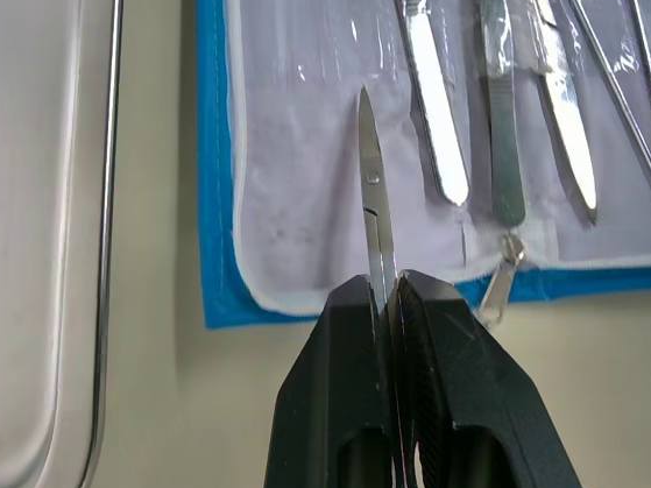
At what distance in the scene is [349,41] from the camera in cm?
14.9

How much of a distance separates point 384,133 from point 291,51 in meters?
0.042

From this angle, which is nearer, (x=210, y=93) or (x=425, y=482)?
(x=425, y=482)

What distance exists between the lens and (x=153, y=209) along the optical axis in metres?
0.154

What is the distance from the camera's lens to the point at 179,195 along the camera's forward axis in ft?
0.500

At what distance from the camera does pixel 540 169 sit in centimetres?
14.2

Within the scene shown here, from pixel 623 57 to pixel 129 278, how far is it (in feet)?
0.583

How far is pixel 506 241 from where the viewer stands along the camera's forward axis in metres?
0.137

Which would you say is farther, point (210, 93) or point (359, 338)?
point (210, 93)

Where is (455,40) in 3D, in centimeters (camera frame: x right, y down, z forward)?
(4.3, -6.7, 14.7)

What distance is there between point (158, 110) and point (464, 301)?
127mm

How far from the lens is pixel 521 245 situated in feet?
0.446

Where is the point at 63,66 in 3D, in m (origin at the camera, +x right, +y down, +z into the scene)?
(-0.092, -0.062, 0.163)

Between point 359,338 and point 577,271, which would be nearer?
point 359,338

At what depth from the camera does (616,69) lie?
0.480 ft

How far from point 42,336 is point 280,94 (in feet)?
0.357

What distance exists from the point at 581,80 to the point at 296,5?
98mm

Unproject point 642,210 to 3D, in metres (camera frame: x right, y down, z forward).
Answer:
(0.100, -0.011, 0.139)

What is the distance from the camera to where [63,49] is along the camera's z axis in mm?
164

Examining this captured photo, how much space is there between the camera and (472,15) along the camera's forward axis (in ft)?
0.486

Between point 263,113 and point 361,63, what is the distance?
0.036m
